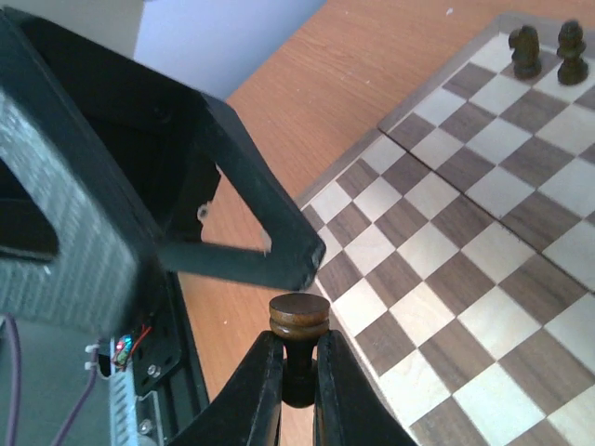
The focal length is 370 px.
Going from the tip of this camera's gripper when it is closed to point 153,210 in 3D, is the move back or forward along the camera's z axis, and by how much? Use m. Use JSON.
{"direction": "forward", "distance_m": 0.042}

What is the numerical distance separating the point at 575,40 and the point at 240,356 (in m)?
0.331

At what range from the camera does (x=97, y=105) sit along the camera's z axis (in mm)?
108

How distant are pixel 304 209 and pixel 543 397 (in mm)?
211

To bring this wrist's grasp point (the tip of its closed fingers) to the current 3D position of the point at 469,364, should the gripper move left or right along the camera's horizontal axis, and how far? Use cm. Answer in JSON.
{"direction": "right", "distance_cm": 9.4}

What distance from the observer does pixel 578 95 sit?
234 mm

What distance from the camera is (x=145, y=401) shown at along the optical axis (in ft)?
1.186

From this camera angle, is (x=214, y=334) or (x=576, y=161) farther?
(x=214, y=334)

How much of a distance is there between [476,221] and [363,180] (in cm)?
9.7

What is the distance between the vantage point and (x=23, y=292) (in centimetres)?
5.9

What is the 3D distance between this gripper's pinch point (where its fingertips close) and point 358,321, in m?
0.161

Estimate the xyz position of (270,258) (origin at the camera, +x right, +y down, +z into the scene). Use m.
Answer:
(-0.008, 0.011, 0.107)

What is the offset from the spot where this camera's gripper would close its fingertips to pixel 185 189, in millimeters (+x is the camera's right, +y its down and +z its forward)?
(-42, -44, 35)

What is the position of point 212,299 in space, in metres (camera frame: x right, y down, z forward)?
(-0.087, 0.081, 0.373)

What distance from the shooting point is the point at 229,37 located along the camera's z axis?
1.860 feet

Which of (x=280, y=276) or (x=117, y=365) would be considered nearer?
(x=280, y=276)

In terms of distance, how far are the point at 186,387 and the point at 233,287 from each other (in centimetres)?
10.1

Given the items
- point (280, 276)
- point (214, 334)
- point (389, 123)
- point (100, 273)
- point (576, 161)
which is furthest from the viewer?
point (214, 334)

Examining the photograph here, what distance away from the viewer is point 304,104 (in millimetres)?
446

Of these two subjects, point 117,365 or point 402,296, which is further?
point 117,365

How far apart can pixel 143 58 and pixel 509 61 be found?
19.20 inches

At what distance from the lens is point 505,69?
275 mm

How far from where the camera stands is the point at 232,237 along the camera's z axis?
403mm

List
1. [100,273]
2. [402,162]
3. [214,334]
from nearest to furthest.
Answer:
[100,273] < [402,162] < [214,334]

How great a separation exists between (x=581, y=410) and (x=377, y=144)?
0.721 ft

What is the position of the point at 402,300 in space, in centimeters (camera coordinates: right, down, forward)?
(6.8, 5.2, 23.7)

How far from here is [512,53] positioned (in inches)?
10.94
